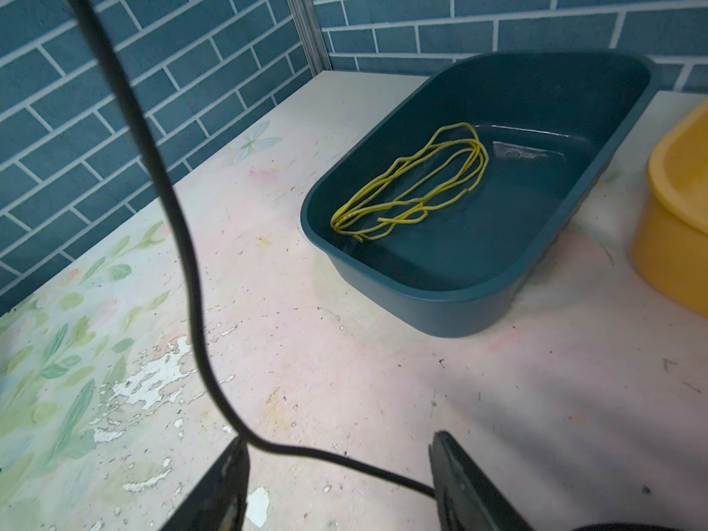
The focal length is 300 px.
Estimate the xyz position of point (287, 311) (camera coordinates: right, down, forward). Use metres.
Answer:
(-0.059, 0.039, 0.261)

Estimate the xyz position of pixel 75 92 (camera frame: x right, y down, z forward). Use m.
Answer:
(-0.408, -0.236, 0.423)

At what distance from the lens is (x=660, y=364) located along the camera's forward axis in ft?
0.547

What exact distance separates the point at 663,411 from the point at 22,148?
0.711 m

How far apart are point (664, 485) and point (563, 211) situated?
125 mm

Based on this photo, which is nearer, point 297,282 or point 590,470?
point 590,470

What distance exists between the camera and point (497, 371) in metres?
0.186

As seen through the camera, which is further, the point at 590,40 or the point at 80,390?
the point at 590,40

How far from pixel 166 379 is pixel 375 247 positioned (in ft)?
0.710

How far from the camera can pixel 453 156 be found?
314 mm

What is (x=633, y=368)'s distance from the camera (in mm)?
169

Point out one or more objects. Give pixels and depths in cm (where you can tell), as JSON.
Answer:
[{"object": "yellow tub", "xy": [686, 267], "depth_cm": 15.9}, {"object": "thin black cable", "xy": [180, 230]}, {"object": "dark blue tub", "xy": [455, 312], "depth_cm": 16.1}]

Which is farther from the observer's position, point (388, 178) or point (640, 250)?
point (388, 178)

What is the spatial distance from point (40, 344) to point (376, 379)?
0.425 metres

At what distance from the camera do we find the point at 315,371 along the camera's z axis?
21.9 centimetres

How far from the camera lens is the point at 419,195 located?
0.295m

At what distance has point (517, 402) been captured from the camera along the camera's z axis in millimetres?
173

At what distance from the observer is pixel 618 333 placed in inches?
7.13
